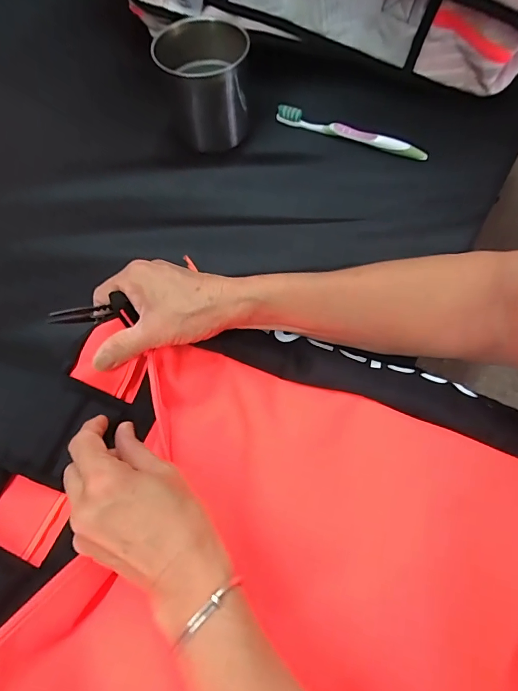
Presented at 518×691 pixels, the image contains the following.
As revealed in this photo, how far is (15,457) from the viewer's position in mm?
301

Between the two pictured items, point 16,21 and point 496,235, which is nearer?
point 16,21

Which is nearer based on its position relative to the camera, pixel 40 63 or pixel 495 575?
pixel 495 575

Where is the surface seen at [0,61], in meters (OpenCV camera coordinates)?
(-0.370, -0.403, 0.608)

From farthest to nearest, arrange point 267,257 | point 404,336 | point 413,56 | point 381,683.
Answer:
point 413,56, point 267,257, point 404,336, point 381,683

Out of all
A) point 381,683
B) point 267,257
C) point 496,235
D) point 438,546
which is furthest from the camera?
point 496,235

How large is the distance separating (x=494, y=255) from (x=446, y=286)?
0.044 m

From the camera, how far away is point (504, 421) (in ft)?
1.076

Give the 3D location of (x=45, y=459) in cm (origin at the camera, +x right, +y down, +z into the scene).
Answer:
(-16.4, 8.8, 30.6)

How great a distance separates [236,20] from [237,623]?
0.651 m

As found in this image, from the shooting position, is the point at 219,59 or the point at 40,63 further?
the point at 40,63

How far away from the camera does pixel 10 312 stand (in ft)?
1.379

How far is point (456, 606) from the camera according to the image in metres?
0.261

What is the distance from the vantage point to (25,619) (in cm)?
23.4

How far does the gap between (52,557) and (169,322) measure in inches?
7.85

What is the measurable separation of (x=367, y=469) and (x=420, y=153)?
1.229ft

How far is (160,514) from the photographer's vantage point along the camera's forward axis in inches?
9.42

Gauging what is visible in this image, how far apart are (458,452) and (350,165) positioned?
345mm

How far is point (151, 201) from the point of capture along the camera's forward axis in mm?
464

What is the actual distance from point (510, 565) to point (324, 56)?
1.887ft

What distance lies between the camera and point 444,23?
46.6 cm

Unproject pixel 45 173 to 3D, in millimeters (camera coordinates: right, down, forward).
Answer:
(-248, -198, 486)

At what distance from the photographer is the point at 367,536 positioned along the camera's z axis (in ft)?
0.961
